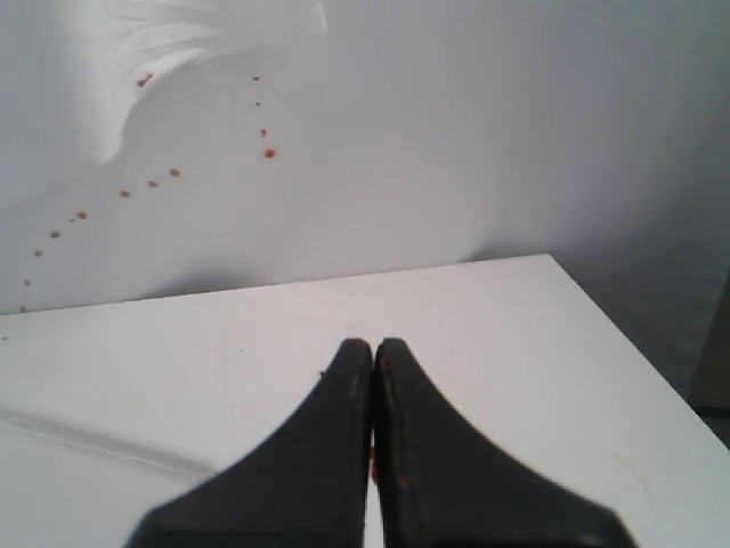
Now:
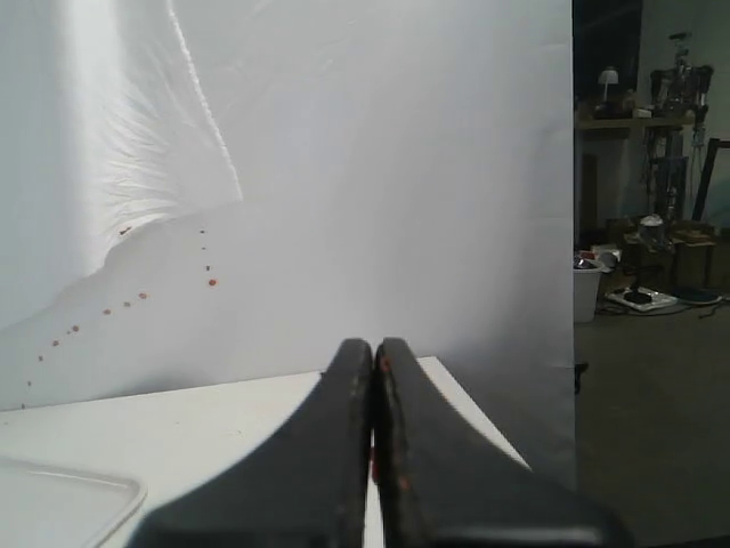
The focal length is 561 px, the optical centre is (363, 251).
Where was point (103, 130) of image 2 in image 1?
out of view
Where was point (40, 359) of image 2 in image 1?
[37, 253]
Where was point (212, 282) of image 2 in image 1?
[268, 153]
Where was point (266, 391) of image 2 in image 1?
[342, 301]
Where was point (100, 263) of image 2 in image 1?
[116, 140]
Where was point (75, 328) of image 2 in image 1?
[82, 215]
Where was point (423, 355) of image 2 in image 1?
[534, 252]
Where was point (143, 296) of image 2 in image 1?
[174, 172]
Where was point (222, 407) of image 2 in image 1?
[290, 326]
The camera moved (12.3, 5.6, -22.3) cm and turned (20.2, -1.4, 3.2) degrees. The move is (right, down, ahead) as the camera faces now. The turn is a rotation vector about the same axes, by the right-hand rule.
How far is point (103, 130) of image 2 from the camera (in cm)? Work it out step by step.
Same point in image 1: out of view, so can't triangulate
Depth by eye ≈ 59.4 cm
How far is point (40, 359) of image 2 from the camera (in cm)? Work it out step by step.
Same point in image 1: (37, 253)
Lens distortion: small
Corrected for the turn = (37, 253) rotated by (-20.2, 1.4, -3.2) degrees = (39, 478)
Disparity in y = 478 - 359 = 119 px
Pixels from centre = 478 - 251 = 227 px
Depth = (focal length · move down - pixels from centre · move ahead) / disparity = (561 · 5.6 - 227 · (-22.3)) / 119 = (3141.6 - (-5062.1)) / 119 = 8203.7 / 119 = 68.9 cm
